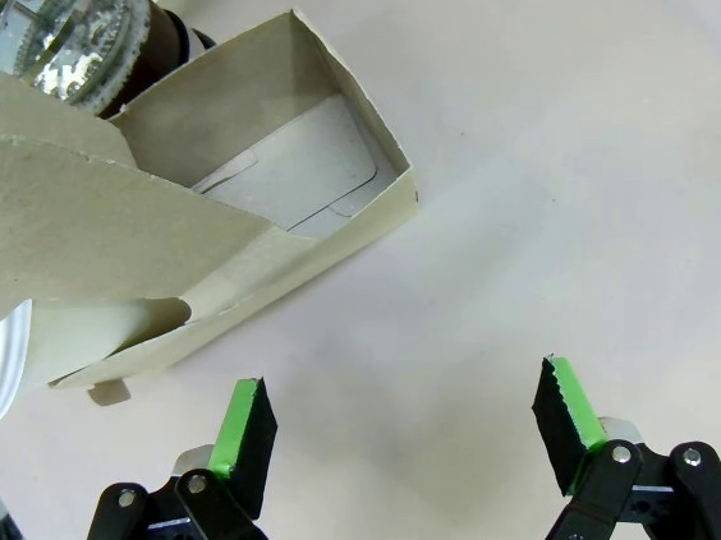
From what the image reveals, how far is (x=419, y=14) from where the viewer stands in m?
0.241

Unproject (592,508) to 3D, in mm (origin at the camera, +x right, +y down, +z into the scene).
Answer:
(45, 47, 75)

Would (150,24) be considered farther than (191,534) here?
Yes

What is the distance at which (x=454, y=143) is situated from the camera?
235mm

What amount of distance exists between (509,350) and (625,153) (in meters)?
0.125

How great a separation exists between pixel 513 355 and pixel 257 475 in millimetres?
155

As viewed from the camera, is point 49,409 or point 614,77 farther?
point 49,409

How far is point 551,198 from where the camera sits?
8.85 inches

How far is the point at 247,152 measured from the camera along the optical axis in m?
0.255

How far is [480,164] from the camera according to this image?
23.2 cm

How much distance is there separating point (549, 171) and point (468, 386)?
11.9cm

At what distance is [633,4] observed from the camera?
218mm

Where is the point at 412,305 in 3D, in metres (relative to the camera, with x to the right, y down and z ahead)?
(0.026, 0.018, 0.236)

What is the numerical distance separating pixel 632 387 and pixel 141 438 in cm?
29.3

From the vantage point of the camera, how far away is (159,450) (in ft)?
0.849

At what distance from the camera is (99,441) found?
0.268m

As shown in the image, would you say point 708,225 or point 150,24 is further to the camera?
point 708,225

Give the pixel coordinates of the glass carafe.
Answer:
(64, 18)
